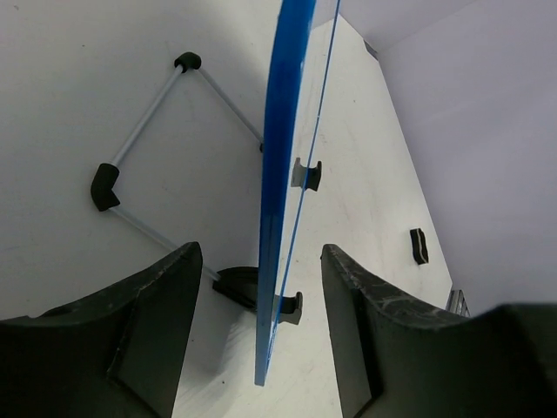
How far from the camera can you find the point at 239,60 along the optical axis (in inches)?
13.36

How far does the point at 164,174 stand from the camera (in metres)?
0.222

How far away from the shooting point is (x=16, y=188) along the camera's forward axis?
0.495ft

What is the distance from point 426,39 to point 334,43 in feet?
1.556

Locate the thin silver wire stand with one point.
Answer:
(144,122)

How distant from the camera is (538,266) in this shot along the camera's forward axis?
2.944 ft

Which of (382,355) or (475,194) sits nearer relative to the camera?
(382,355)

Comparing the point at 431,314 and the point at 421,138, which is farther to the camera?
the point at 421,138

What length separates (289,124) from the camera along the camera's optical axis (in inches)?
2.54

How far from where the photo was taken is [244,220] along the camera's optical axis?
27.7cm

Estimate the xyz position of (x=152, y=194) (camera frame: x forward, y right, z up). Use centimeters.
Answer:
(21.0, -7.3, 1.1)

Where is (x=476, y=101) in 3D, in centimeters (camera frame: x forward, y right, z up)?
(91.4, 55.3, 30.0)

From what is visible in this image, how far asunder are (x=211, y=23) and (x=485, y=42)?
0.880 metres

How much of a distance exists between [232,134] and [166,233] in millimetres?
120

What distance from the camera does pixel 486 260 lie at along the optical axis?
95.8 cm

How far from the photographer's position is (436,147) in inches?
38.52

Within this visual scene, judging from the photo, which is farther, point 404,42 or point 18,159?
point 404,42

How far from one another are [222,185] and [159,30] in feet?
0.411
